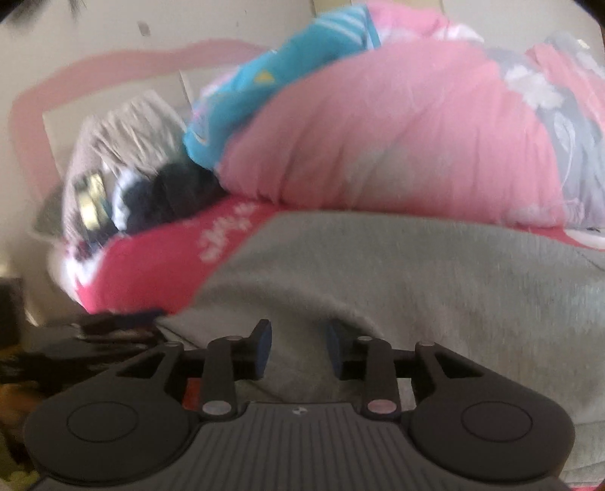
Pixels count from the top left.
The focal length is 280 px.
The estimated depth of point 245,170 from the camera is 42 centimeters.
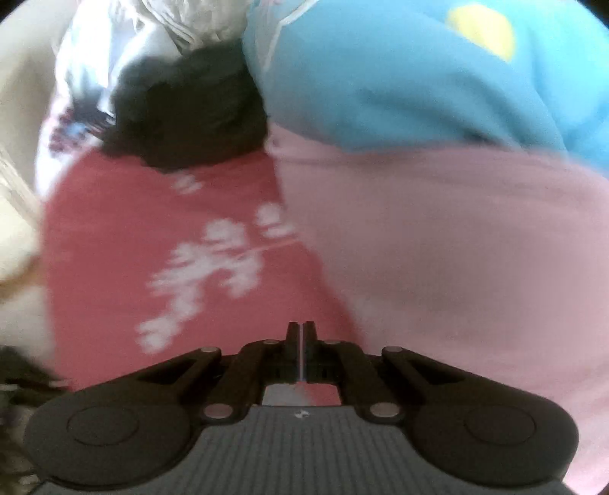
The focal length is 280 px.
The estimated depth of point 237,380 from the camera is 7 centimeters.
